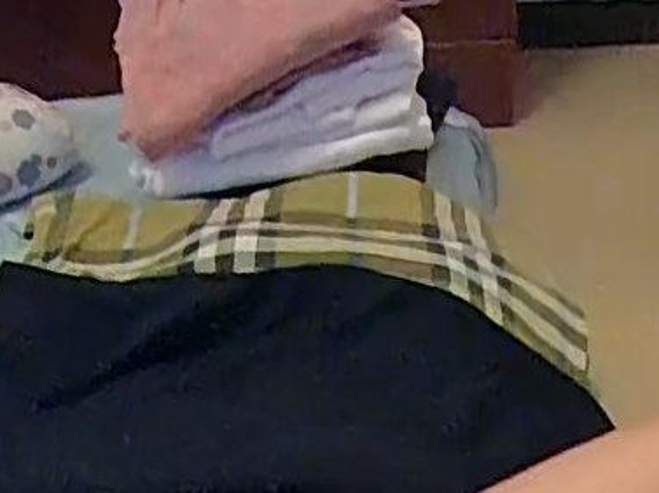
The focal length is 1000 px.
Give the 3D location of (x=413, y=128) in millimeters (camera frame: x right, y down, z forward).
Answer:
(72, -101, 857)

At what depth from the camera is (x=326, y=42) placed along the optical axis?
0.827 meters

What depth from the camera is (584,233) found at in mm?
1361

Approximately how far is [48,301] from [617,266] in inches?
39.49

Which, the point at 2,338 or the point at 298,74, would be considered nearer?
the point at 2,338

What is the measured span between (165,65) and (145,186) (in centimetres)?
12.3

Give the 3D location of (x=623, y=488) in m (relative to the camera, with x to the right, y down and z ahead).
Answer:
(0.104, 0.086, 0.359)

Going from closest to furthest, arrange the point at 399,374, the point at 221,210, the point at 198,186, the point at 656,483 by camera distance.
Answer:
the point at 656,483 → the point at 399,374 → the point at 221,210 → the point at 198,186

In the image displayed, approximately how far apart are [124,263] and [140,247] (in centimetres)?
2.2

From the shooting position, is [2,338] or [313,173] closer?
[2,338]

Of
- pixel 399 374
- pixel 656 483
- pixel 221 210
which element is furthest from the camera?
pixel 221 210

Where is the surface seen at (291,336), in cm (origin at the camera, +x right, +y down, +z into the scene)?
(-2.4, 5.6, 62.3)

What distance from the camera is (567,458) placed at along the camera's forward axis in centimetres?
38.5

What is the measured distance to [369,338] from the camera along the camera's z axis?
635 millimetres

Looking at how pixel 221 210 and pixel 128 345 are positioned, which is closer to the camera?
pixel 128 345

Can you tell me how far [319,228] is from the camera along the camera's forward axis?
786mm

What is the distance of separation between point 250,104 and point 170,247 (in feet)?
0.469

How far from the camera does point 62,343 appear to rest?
0.643 metres

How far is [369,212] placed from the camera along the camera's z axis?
810 millimetres

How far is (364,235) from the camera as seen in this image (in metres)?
0.777

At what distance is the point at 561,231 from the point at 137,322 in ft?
2.671

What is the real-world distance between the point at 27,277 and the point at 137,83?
0.238 metres

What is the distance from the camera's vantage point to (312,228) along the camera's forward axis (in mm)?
787
